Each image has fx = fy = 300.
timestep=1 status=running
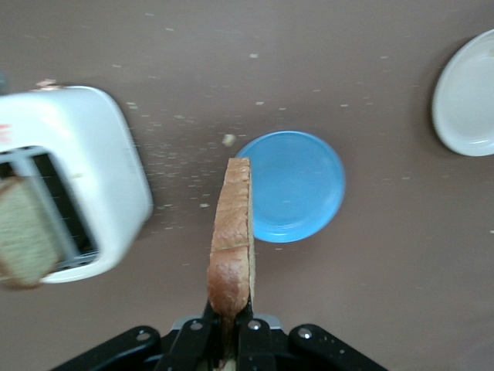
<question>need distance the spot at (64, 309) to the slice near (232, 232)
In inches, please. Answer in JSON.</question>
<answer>{"estimate_in": 23}</answer>
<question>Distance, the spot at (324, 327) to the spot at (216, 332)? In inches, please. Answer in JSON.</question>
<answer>{"estimate_in": 24}</answer>
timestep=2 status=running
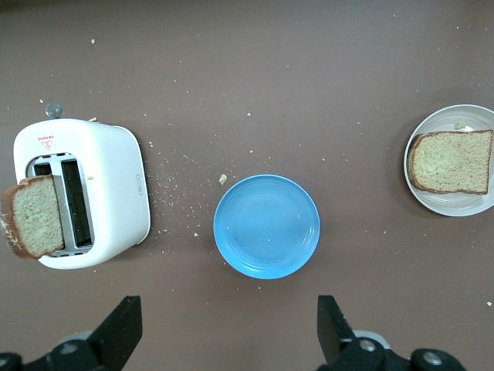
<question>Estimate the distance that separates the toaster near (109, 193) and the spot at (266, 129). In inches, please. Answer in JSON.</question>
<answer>{"estimate_in": 11}</answer>
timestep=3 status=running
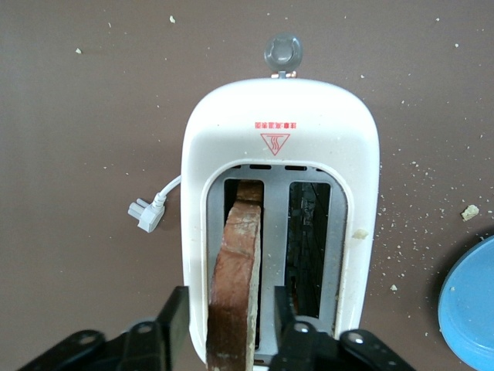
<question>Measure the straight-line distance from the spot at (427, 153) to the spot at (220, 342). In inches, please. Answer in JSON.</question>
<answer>{"estimate_in": 12}</answer>
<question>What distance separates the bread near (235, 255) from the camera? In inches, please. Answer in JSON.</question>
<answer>{"estimate_in": 6}</answer>
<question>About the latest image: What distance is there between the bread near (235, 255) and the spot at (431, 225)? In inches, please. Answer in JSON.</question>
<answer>{"estimate_in": 11}</answer>
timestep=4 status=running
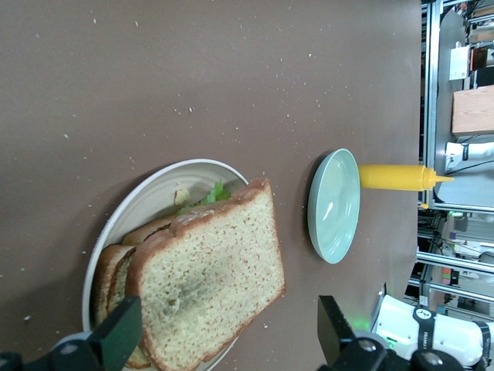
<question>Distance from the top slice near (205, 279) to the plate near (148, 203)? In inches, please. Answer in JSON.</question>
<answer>{"estimate_in": 3}</answer>
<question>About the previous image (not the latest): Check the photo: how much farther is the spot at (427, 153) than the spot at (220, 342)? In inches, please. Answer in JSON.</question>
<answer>{"estimate_in": 8}</answer>
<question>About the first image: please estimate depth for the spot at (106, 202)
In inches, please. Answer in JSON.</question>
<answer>{"estimate_in": 14}</answer>
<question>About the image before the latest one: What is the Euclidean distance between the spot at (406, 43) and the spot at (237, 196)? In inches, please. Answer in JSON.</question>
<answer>{"estimate_in": 10}</answer>
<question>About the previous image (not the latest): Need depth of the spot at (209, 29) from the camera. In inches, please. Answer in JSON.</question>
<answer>{"estimate_in": 12}</answer>
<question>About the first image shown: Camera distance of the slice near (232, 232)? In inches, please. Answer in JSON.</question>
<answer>{"estimate_in": 6}</answer>
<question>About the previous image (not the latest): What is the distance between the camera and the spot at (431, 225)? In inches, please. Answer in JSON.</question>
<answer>{"estimate_in": 13}</answer>
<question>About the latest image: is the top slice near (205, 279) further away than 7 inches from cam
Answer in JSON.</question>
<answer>{"estimate": true}</answer>
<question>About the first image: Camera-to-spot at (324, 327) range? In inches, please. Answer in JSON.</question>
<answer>{"estimate_in": 25}</answer>
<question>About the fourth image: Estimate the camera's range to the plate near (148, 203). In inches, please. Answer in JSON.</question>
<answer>{"estimate_in": 9}</answer>
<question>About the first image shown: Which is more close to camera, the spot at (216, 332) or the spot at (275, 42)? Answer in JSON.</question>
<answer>{"estimate": "spot at (216, 332)"}</answer>
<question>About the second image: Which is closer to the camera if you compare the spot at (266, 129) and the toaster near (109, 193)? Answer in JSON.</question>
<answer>{"estimate": "toaster near (109, 193)"}</answer>
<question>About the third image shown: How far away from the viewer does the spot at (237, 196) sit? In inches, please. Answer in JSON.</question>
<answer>{"estimate_in": 8}</answer>
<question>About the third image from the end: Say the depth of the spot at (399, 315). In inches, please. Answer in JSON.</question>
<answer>{"estimate_in": 23}</answer>
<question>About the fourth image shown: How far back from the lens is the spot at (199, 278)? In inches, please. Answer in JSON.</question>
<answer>{"estimate_in": 8}</answer>
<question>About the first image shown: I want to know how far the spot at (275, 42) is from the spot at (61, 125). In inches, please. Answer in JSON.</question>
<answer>{"estimate_in": 12}</answer>
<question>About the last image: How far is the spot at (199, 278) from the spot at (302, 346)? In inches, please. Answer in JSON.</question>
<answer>{"estimate_in": 14}</answer>
